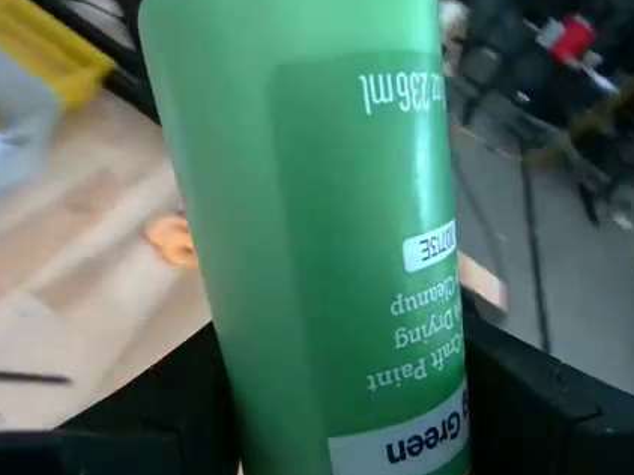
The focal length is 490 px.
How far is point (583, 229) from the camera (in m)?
3.749
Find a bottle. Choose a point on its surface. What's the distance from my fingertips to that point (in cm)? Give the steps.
Where the fingertips would meet: at (349, 335), depth: about 10.9 cm
Bottle: at (322, 178), depth: about 6.5 cm
Ahead = object depth - fingertip depth = 6.5 - 10.9 = -4.4 cm
Right of the fingertips: about -0.8 cm
Down from the fingertips: about -2.8 cm
Total distance = sqrt(ahead^2 + right^2 + down^2) = sqrt((-4.4)^2 + (-0.8)^2 + (-2.8)^2) = 5.3 cm
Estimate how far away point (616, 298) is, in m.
3.238
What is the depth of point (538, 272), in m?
2.867
